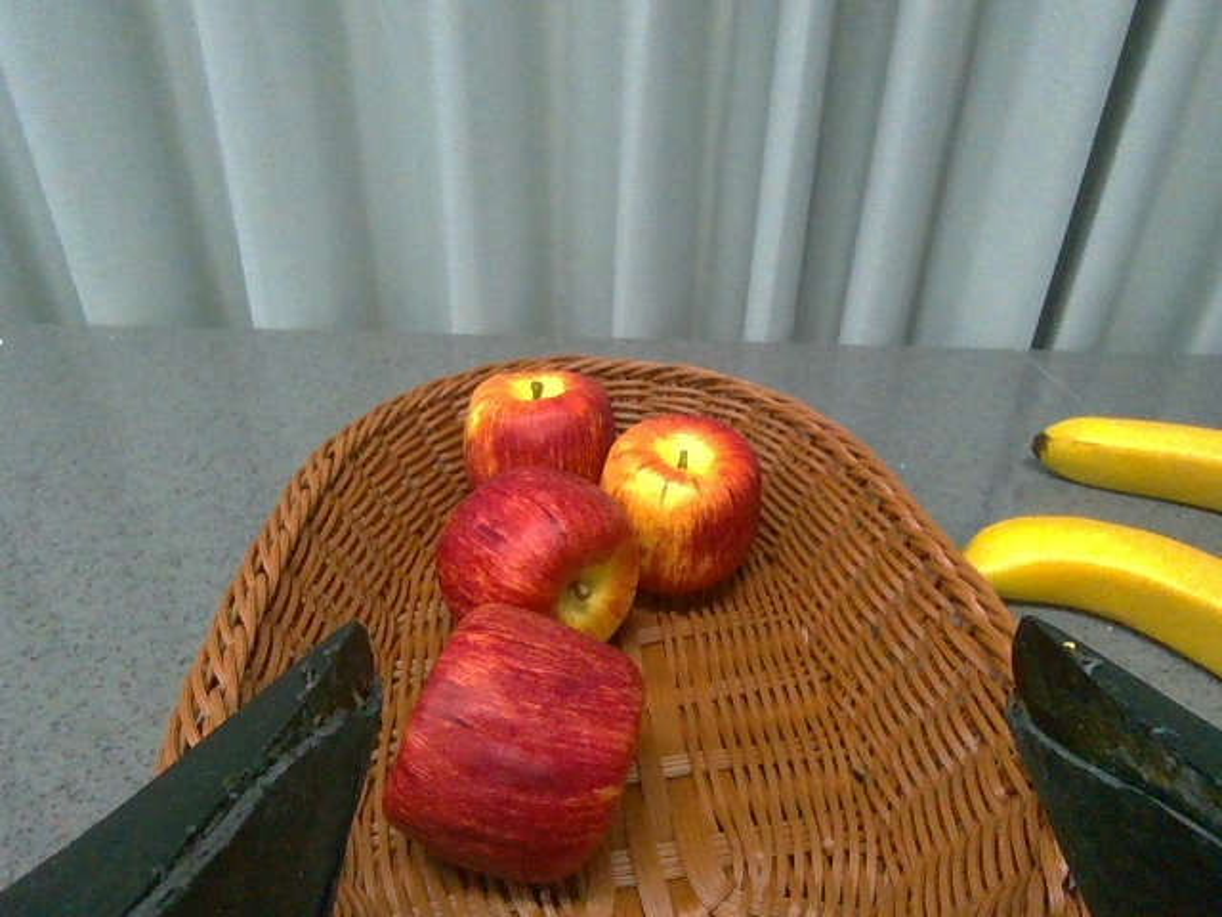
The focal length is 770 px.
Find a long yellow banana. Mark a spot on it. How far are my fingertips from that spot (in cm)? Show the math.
Where the fingertips would meet: at (677, 630), depth ≈ 10.2 cm
Long yellow banana: at (1148, 581), depth ≈ 31.5 cm
Forward = object depth − fingertip depth = 31.5 − 10.2 = 21.3 cm
Right of the fingertips ≈ 21.6 cm
Down from the fingertips ≈ 2.5 cm
Total distance = √(forward² + right² + down²) = √(21.3² + 21.6² + 2.5²) = 30.4 cm
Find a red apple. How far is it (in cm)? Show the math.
Location: (680, 472)
Edges: (658, 417), (721, 581)
Size in pixels = √((721 − 658)² + (581 − 417)²) = 176 px
Physical size ≈ 7.2 cm
Distance = focal length × physical size ÷ size in pixels = 770 × 7.2 ÷ 176 = 31.5 cm
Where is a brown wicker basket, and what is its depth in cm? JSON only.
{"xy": [829, 768], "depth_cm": 25.0}
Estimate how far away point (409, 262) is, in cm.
63.2
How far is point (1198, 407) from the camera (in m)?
0.54
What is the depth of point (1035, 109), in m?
0.55
